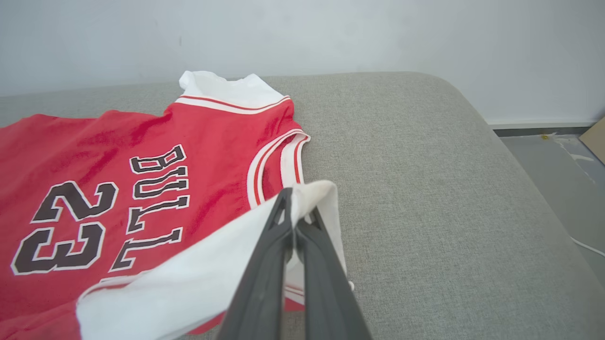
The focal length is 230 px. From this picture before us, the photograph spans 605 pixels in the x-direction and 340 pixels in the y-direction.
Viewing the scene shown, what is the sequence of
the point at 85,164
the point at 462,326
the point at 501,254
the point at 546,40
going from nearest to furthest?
the point at 462,326 → the point at 501,254 → the point at 85,164 → the point at 546,40

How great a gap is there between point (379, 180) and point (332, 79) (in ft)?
0.67

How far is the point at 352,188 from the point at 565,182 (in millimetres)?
825

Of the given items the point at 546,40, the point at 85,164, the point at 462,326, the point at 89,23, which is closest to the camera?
the point at 462,326

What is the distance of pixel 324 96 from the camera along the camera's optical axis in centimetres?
33.7

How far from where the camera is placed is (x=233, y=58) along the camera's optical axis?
0.50 m

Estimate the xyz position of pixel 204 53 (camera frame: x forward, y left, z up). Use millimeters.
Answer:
(490, 209, 285)

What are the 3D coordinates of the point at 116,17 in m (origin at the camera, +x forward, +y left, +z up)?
(0.421, 0.354, 0.321)

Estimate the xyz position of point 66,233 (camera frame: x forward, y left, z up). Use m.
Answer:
(0.204, 0.216, -0.043)

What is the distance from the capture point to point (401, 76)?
0.40 meters

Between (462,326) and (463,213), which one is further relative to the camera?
(463,213)

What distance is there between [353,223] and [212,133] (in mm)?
185

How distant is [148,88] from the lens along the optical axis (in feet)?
1.15

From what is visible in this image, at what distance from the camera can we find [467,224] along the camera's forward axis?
0.23 metres

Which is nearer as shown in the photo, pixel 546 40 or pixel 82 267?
pixel 82 267

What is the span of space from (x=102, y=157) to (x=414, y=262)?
1.102 ft

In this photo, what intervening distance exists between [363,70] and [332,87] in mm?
244

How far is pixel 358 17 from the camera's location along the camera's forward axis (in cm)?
45.9

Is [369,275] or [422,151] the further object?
[422,151]

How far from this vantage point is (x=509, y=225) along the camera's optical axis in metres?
0.23

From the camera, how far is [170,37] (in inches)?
18.08

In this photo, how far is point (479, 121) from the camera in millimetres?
332

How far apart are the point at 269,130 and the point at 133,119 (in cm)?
16.0
